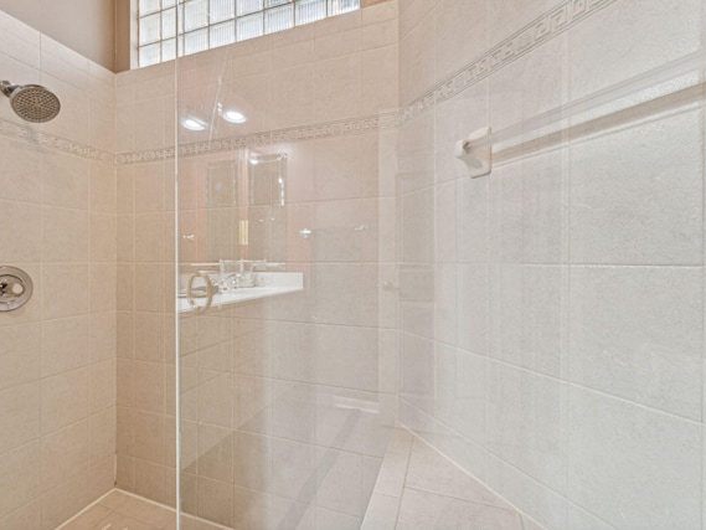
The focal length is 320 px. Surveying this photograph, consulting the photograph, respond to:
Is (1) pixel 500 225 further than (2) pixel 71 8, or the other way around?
(2) pixel 71 8

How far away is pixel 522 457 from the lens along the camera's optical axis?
0.76 m

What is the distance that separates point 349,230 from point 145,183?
3.44 feet

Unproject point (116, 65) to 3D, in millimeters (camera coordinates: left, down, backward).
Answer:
(1184, -996, -1528)

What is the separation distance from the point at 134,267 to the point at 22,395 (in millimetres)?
629

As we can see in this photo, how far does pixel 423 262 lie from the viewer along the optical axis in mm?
1069

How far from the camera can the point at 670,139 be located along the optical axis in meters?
0.53

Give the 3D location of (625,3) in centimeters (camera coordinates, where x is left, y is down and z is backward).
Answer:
(-46, -45, -57)

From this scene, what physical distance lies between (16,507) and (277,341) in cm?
117

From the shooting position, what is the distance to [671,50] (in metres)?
0.53

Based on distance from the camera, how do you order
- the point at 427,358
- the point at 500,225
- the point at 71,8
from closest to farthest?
the point at 500,225 → the point at 427,358 → the point at 71,8

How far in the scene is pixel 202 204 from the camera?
1195 millimetres

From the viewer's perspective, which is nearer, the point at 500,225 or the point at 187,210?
the point at 500,225

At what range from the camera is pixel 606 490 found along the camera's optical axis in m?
0.61

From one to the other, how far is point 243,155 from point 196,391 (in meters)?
0.91

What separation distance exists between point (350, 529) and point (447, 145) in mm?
1291

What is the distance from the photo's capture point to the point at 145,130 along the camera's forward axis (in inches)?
57.9

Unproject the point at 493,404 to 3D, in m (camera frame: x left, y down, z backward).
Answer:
(-0.35, 0.35, -0.83)

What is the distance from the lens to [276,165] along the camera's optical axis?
120 cm

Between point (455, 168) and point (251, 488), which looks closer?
point (455, 168)

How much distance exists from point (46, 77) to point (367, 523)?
6.51ft

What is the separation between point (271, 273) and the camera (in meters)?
1.21

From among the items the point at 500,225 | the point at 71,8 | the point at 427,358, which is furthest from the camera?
the point at 71,8
